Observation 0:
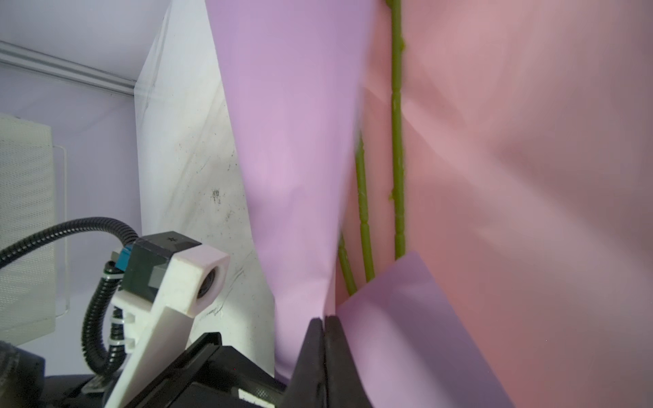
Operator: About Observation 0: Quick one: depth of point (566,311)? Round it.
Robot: 0.08 meters.
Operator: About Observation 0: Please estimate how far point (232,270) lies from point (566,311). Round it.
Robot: 0.24 meters.
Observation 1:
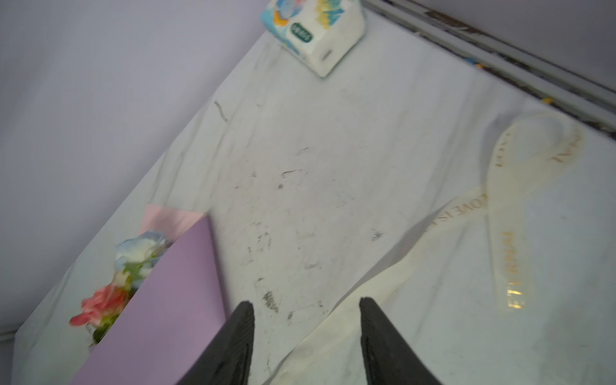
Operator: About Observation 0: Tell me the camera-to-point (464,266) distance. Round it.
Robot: 0.10 meters.
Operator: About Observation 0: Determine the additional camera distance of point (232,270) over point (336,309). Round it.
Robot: 0.10 meters.
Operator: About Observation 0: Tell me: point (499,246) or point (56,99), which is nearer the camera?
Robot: Point (499,246).
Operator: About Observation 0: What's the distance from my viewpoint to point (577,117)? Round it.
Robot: 0.08 meters.
